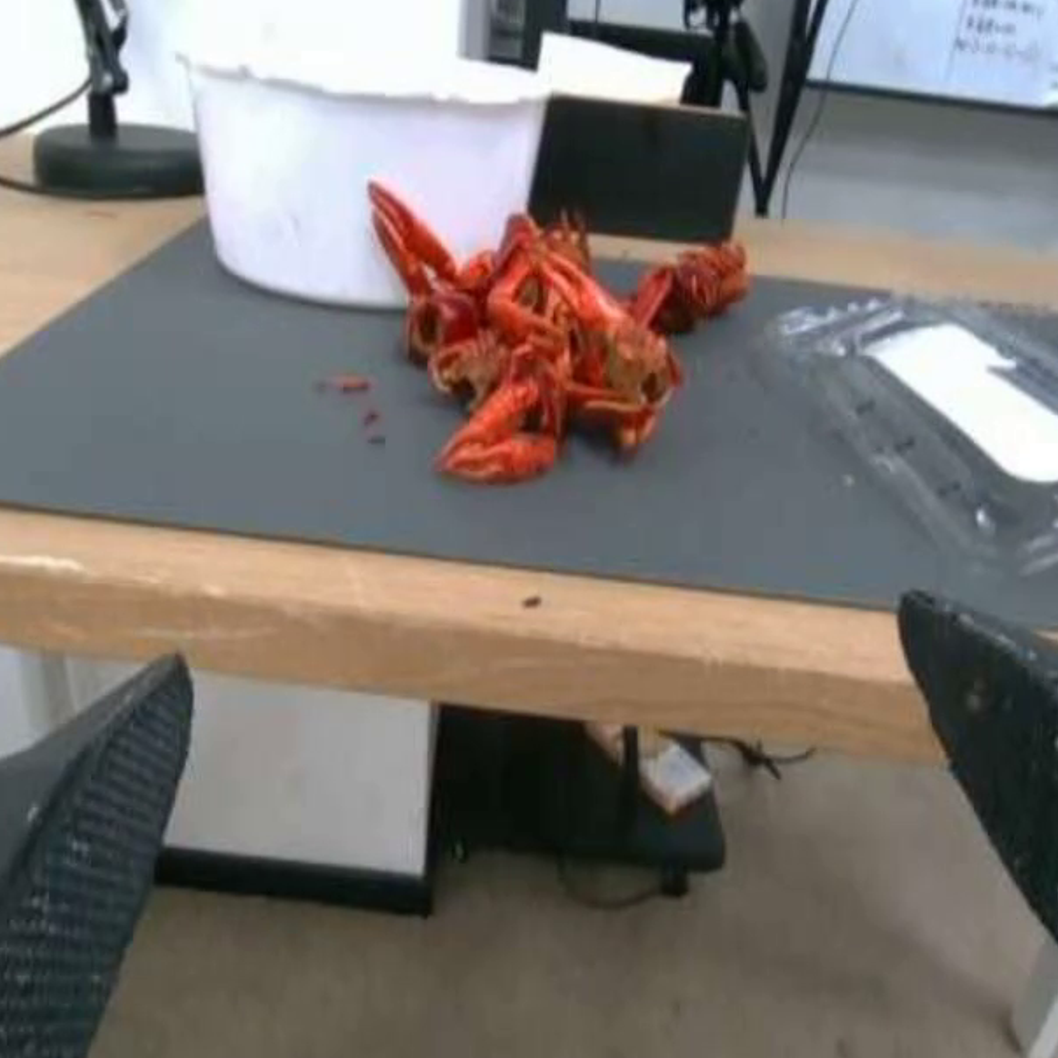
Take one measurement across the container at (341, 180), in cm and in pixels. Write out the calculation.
True size ~ 17.9 cm
Endpoints: (206, 179), (530, 182)
Size in pixels = sqrt((530 - 206)**2 + (182 - 179)**2) = 324 px
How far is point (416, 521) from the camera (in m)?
0.291
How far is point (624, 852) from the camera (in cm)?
123.8
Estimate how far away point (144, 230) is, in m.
0.585
